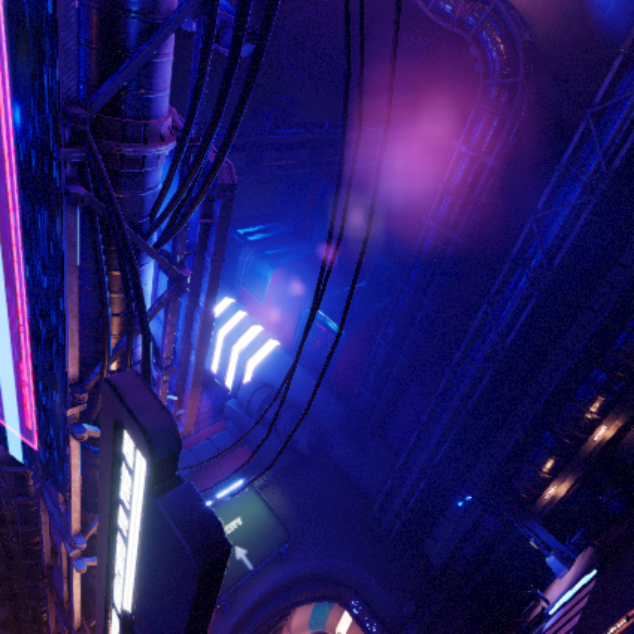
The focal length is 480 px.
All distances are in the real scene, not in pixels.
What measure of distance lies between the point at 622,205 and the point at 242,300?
3684 cm

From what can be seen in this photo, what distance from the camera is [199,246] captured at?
8826 mm

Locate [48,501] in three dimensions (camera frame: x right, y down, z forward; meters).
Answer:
(-7.03, 4.76, 12.89)

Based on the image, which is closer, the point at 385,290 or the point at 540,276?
the point at 540,276

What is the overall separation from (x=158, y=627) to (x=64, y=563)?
11.5m

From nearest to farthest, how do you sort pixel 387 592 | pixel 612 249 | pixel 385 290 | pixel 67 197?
pixel 67 197 → pixel 612 249 → pixel 387 592 → pixel 385 290

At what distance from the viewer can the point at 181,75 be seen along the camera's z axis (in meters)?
68.9

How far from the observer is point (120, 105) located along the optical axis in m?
6.45

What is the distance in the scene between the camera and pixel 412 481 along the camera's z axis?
33.3 meters

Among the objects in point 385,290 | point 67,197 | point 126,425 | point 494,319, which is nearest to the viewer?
point 126,425

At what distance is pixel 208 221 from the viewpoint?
8.61 metres

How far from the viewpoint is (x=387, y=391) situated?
38.5 meters

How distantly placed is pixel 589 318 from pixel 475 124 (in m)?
12.4

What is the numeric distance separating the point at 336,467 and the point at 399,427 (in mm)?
6723

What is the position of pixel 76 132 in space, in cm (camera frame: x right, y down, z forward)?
(-319, -247, 607)

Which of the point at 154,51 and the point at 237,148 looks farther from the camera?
the point at 237,148

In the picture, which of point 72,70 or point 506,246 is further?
point 506,246

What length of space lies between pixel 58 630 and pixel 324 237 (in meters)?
38.2

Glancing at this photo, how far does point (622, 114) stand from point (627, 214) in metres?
5.30

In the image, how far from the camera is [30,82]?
18.9ft

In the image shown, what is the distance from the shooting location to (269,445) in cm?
4111

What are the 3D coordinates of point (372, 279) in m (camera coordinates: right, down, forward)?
(5.54, -3.95, 48.09)

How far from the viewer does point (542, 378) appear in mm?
26309
